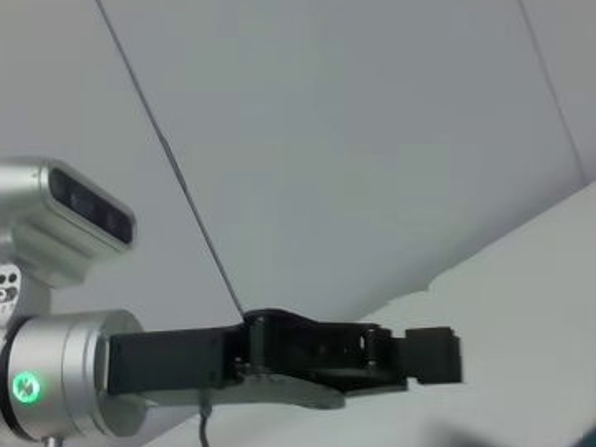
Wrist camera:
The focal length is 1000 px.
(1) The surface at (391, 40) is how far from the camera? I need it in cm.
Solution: 92.5
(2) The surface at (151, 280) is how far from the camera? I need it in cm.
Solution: 85.7
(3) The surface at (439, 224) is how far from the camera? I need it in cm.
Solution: 96.8
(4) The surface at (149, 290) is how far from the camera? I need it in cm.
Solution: 85.8
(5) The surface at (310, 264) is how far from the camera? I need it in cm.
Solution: 91.7
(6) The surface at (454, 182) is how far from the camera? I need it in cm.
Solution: 96.9
